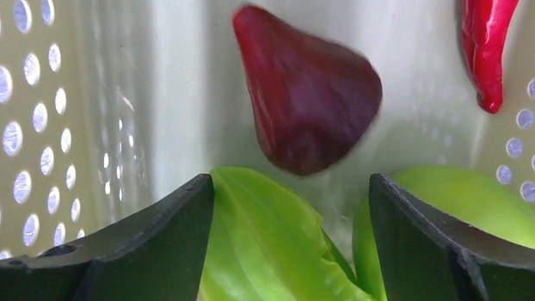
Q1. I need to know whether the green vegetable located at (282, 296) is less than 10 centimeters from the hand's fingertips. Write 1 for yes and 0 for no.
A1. 1

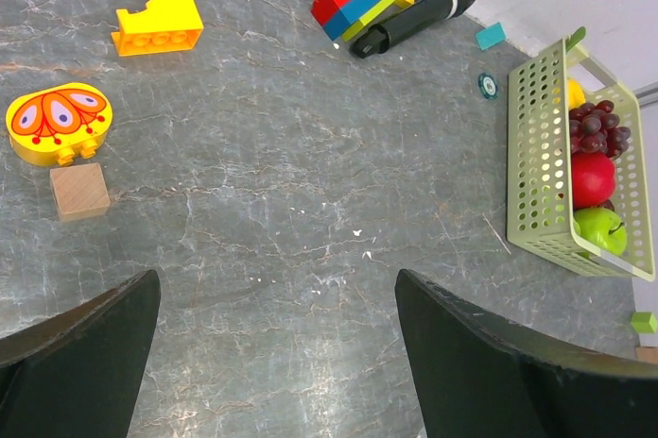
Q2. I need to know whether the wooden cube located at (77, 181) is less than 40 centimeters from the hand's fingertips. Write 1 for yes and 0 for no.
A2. 1

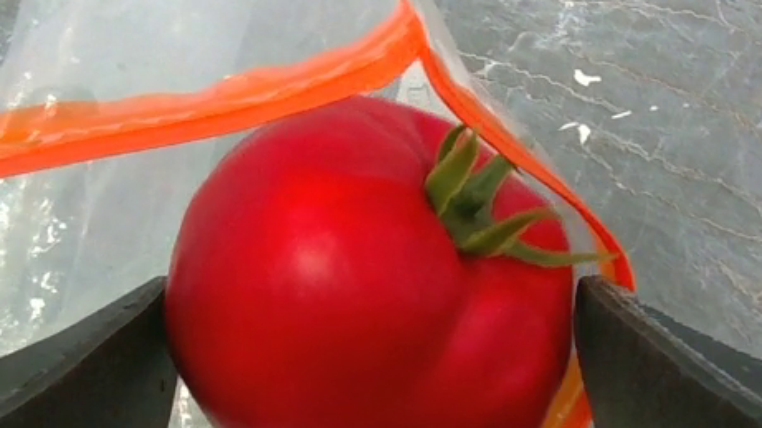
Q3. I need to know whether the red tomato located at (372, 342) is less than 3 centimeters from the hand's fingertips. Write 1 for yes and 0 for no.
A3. 0

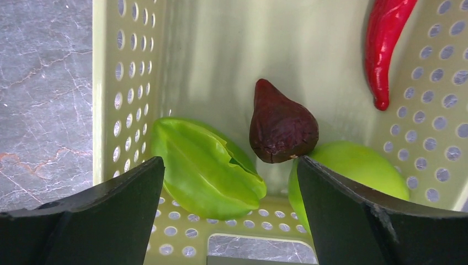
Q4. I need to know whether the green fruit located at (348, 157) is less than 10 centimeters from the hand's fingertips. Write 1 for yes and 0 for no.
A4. 1

